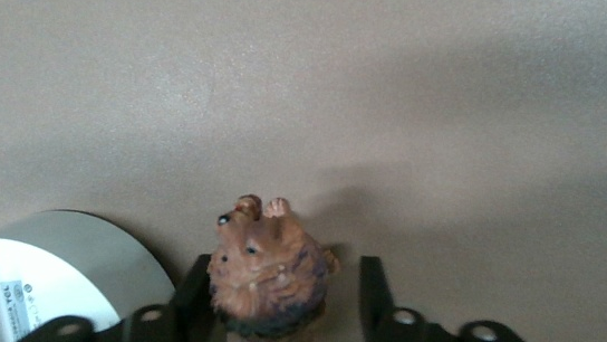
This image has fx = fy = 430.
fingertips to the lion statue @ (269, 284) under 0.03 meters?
no
